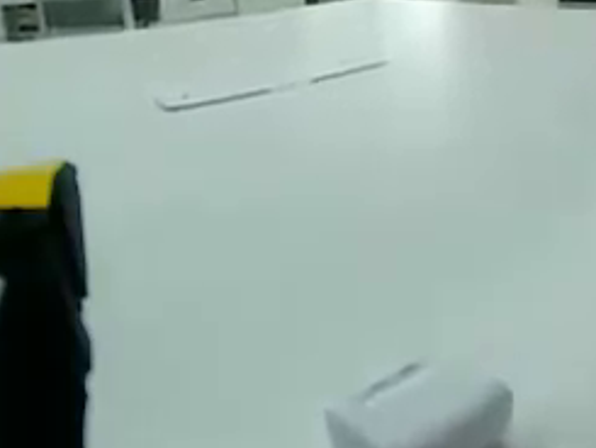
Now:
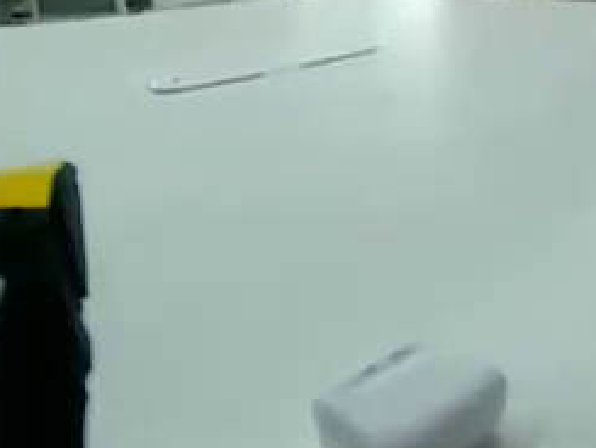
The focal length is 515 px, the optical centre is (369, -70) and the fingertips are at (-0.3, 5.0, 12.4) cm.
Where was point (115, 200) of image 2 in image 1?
[117, 202]
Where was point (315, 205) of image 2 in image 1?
[324, 221]
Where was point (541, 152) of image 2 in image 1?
[547, 164]
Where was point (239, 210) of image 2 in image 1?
[250, 226]
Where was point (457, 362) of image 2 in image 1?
[463, 375]
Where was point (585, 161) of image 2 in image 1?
[590, 173]
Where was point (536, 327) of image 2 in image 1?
[540, 338]
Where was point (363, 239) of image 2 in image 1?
[372, 254]
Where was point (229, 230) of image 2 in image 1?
[240, 245]
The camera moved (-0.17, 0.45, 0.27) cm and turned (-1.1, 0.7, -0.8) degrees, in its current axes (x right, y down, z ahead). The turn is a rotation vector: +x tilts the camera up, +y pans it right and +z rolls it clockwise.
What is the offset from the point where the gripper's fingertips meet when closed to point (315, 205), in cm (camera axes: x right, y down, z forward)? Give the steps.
In image 1: (324, 221)
Lens distortion: too large to triangulate
Depth by eye ~ 27.5 cm
Right of the camera ~ -3.2 cm
Down from the camera ~ 16.4 cm
Offset = (right, down, depth) - fingertips = (-3.2, 16.4, 27.5) - (-0.3, 5.0, 12.4) = (-2.9, 11.4, 15.1) cm
Would closing now pinch that exact spot? no
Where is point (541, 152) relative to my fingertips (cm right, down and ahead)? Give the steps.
In image 1: (547, 164)
Lens distortion: too large to triangulate
Depth by eye ~ 32.1 cm
Right of the camera ~ 12.0 cm
Down from the camera ~ 15.5 cm
Offset = (right, down, depth) - fingertips = (12.0, 15.5, 32.1) - (-0.3, 5.0, 12.4) = (12.3, 10.5, 19.7) cm
Would closing now pinch that exact spot? no
